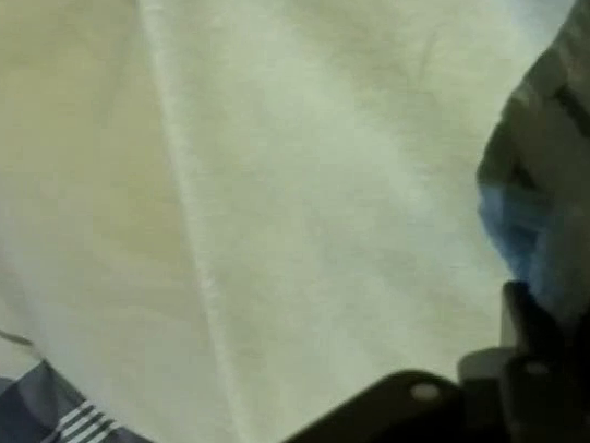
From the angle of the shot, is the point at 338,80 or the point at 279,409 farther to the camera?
the point at 279,409

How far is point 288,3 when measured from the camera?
308mm

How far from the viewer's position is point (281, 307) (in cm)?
38.3

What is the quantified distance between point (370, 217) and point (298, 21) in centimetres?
8.1

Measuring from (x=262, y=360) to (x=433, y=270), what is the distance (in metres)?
0.137

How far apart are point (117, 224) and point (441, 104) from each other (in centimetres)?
22.1

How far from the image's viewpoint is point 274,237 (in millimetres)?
364

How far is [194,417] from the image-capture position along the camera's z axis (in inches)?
20.36

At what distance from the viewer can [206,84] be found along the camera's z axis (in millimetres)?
347

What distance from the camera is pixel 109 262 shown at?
18.41 inches

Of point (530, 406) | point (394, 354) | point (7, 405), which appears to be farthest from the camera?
point (7, 405)

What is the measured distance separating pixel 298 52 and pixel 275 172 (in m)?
0.056

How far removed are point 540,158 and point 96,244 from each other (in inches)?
13.87

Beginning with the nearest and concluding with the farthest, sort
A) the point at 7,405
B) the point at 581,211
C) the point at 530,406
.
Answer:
the point at 530,406, the point at 581,211, the point at 7,405

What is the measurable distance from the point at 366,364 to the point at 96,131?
177 mm

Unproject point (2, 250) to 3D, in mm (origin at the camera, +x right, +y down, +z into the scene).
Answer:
(-179, 18, 531)

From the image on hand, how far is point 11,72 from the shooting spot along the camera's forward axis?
0.423 metres

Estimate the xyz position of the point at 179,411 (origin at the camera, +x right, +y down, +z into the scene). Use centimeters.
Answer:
(-7.2, 12.1, 52.3)

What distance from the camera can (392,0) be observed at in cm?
28.2

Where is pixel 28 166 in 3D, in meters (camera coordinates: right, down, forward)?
(-0.141, -0.029, 0.457)

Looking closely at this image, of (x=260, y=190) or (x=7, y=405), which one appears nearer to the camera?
(x=260, y=190)

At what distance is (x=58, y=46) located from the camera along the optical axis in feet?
1.301

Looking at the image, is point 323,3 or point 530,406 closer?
point 530,406
